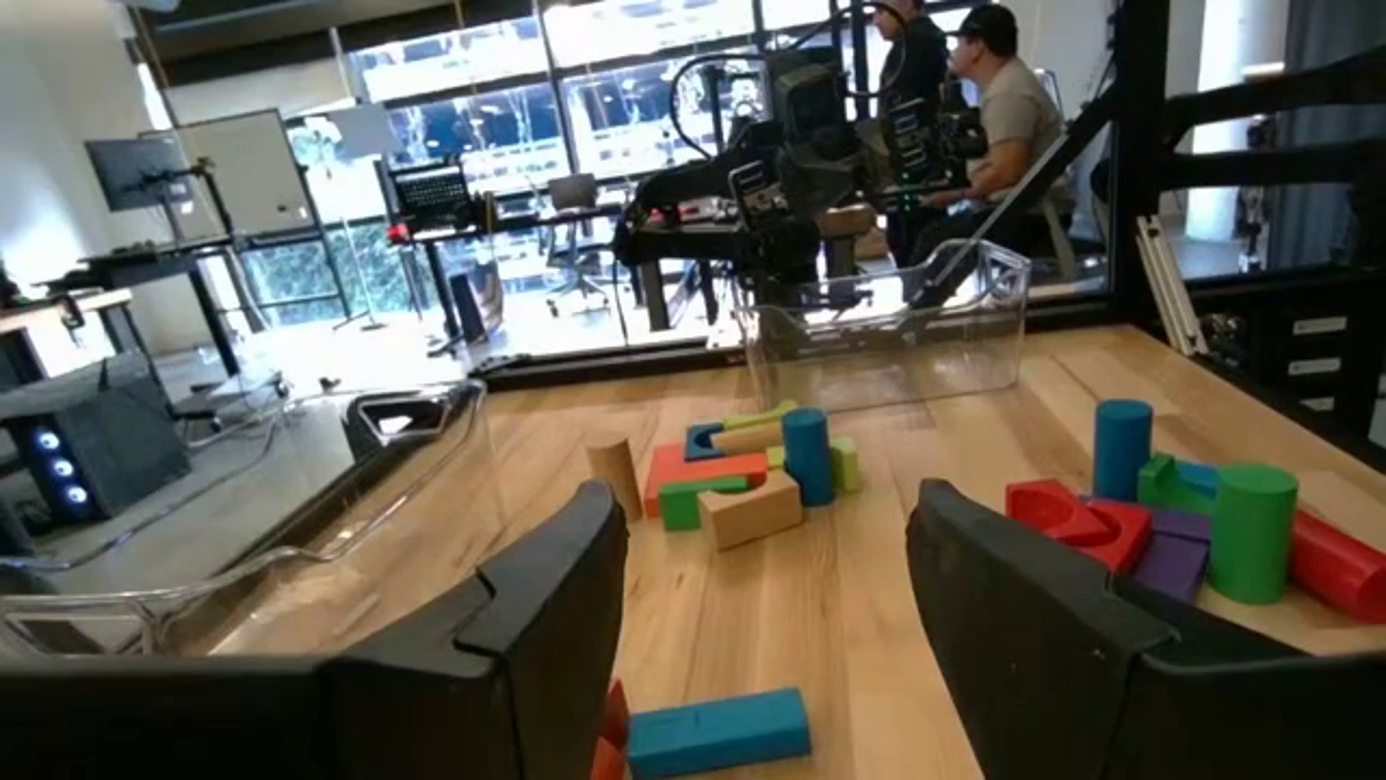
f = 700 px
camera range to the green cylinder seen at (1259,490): 30 centimetres.
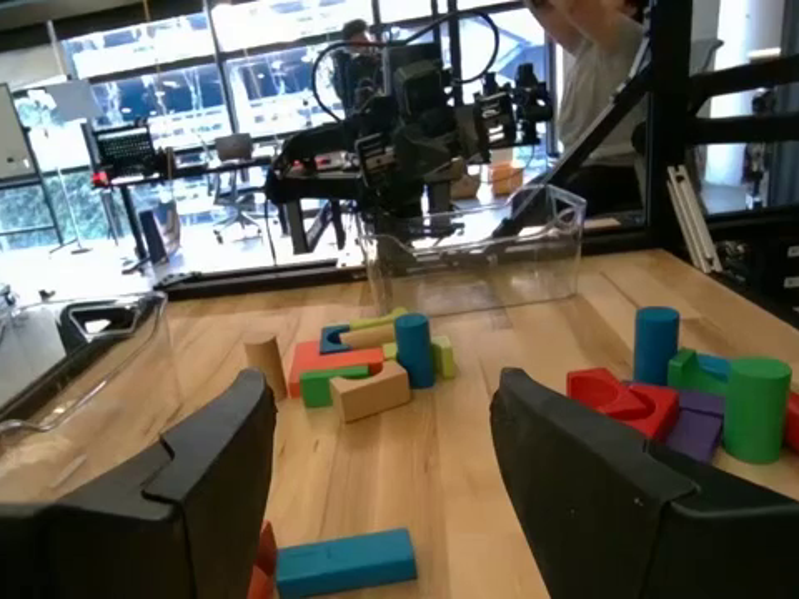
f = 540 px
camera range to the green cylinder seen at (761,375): 30 centimetres.
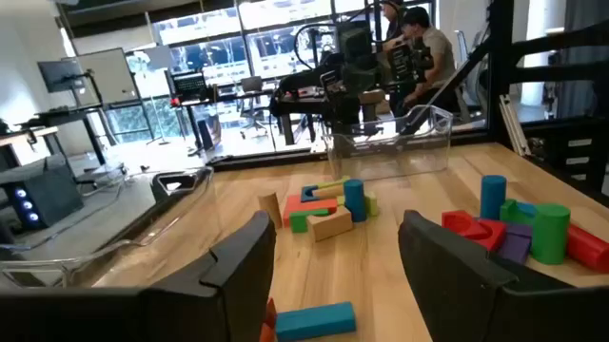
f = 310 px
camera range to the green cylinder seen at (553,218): 30 centimetres.
